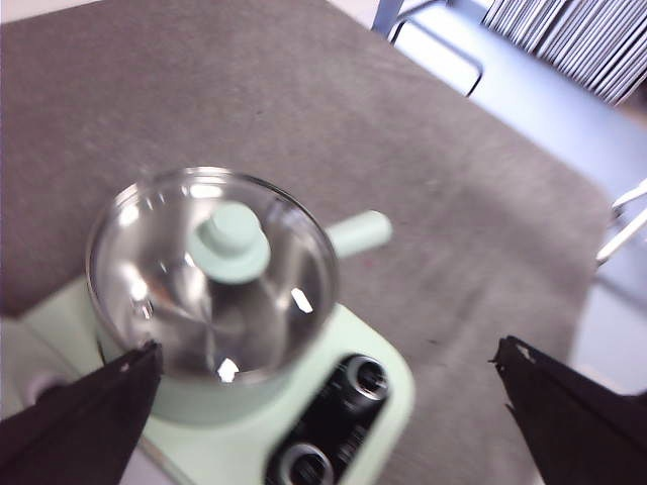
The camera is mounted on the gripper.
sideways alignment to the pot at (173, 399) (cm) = 9.6 to the left
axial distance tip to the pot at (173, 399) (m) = 0.122
